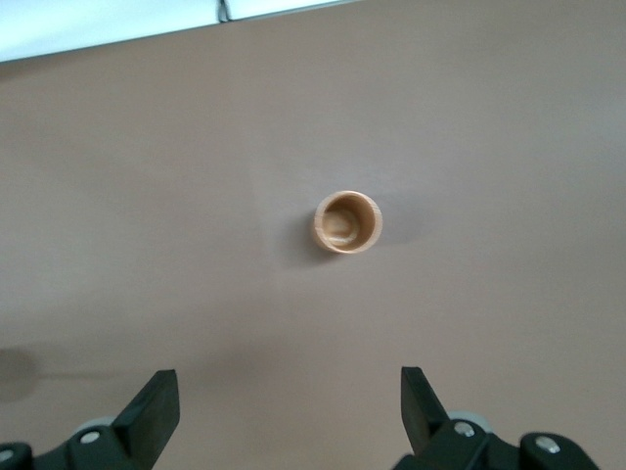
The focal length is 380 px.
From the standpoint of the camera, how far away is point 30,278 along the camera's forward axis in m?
0.577

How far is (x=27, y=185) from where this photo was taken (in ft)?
1.893

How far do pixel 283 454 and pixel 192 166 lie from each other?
480 millimetres

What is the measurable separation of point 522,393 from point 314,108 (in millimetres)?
583

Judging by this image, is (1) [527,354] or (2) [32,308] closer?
(2) [32,308]

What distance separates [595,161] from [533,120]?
5.02 inches

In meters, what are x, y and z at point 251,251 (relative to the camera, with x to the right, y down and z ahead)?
(-0.101, 0.023, 0.600)

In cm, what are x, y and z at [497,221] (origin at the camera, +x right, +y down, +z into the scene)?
(30.2, -2.4, 62.5)

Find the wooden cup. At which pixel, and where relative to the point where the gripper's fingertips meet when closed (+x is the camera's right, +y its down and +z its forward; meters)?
(347, 222), offset (0.061, -0.081, 0.427)

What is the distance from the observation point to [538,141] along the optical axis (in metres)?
0.630

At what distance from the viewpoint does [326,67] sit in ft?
1.994

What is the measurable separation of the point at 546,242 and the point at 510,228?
0.068 metres

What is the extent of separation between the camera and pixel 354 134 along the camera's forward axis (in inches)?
24.03

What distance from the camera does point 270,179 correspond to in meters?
0.602

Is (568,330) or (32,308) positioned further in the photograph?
(568,330)

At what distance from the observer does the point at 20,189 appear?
576 millimetres

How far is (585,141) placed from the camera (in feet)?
2.085
